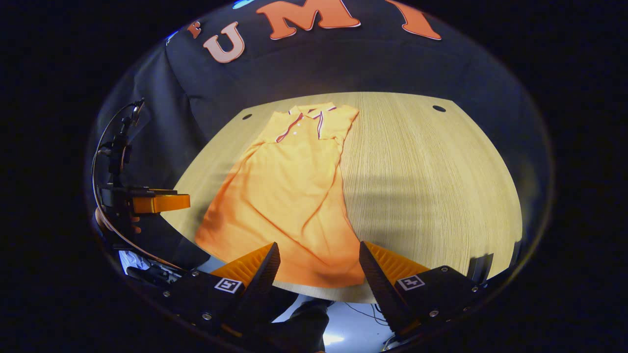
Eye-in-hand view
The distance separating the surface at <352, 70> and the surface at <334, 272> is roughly 722 mm.
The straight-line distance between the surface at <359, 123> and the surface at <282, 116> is 275 mm.
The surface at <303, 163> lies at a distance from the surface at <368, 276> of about 282 mm.
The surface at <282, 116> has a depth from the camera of 514 mm.
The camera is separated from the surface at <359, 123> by 405 mm.
